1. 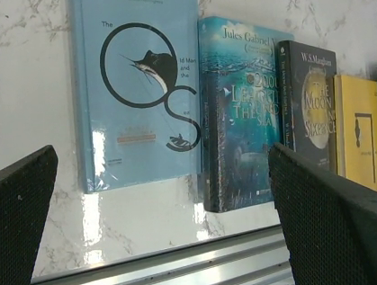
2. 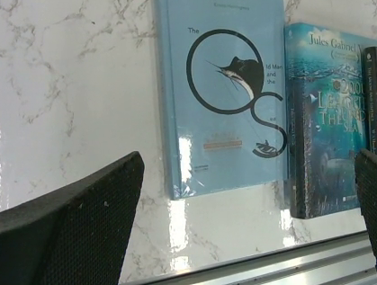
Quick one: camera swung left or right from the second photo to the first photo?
Right
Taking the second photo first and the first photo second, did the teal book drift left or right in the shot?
Left
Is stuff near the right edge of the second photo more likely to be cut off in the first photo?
No
